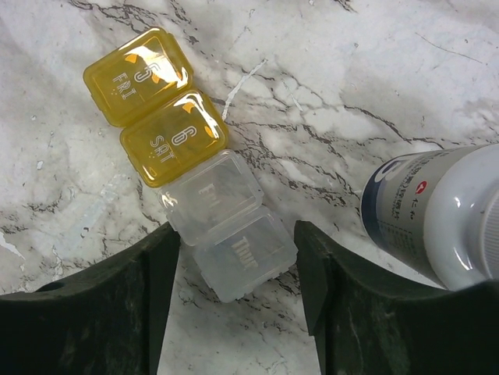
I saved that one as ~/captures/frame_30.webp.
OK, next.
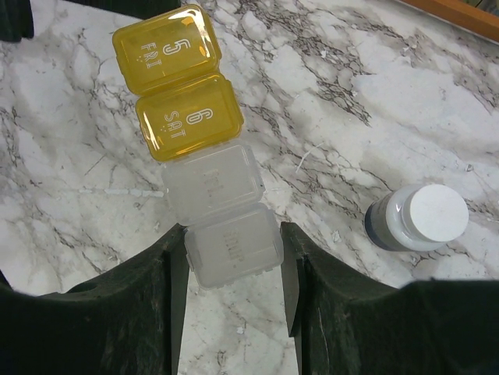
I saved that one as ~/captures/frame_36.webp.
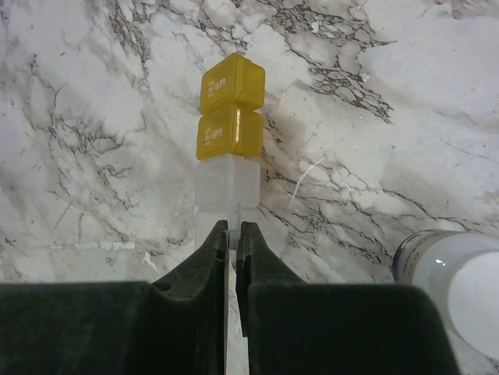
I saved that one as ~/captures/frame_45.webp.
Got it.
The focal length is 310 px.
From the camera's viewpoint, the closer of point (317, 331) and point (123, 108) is point (317, 331).
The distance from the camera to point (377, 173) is 0.207 m.
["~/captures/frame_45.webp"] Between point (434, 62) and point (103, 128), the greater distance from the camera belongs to point (103, 128).
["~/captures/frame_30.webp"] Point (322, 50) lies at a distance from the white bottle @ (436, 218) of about 0.098 m.
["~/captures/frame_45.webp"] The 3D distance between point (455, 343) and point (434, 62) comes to 0.180 m.
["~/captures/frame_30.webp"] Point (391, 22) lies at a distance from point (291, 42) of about 0.049 m.
